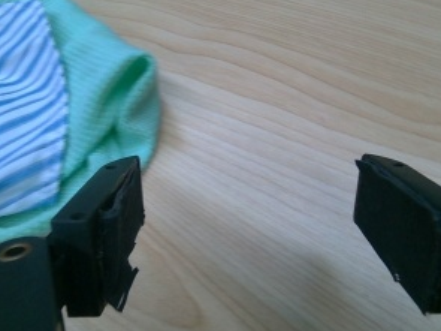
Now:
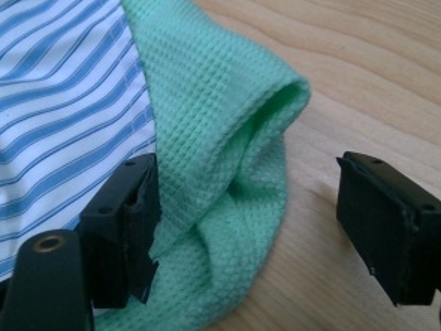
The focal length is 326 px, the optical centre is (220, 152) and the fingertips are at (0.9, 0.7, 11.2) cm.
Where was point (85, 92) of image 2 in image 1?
[29, 84]
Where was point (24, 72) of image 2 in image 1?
out of view
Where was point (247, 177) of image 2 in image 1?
[123, 125]
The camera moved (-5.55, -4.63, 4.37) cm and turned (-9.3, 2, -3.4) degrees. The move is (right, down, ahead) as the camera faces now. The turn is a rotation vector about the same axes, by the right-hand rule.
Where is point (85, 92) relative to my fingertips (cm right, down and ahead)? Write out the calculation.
Same point in image 1: (29, 84)
Lens distortion: small
With the camera's turn undone = (29, 84) rotated by (9.3, -2, 3.4) degrees = (9, 11)
Disparity in y = 11 - 92 = -81 px
Pixels from centre = 11 - 152 = -141 px
Depth = (focal length · move down - pixels from centre · move ahead) / disparity = (326 · (-4.63) - (-141) · 4.37) / (-81) = (-1509.38 - (-616.17)) / (-81) = -893.21 / (-81) = 11.0 cm
Right of the camera = (x - centre x) · depth / focal length = (85 - 220) · 11.0 / 326 = -4.6 cm
Down from the camera = (y - centre y) · depth / focal length = (92 - 152) · 11.0 / 326 = -2.0 cm
From the fingertips = (right, down, depth) - fingertips = (-4.6, -2.0, 11.0) - (0.9, 0.7, 11.2) = (-5.5, -2.7, -0.2) cm
Between the fingers? no
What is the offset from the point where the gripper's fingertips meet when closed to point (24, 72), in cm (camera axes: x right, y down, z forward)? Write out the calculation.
Same point in image 1: out of view, so can't triangulate
Estimated depth ≈ 11.6 cm
Right of the camera = (x - centre x) · depth / focal length = (24 - 220) · 11.6 / 326 = -7.0 cm
Down from the camera = (y - centre y) · depth / focal length = (72 - 152) · 11.6 / 326 = -2.8 cm
From the fingertips = (right, down, depth) - fingertips = (-7.0, -2.8, 11.6) - (0.9, 0.7, 11.2) = (-7.9, -3.5, 0.4) cm
Between the fingers? no
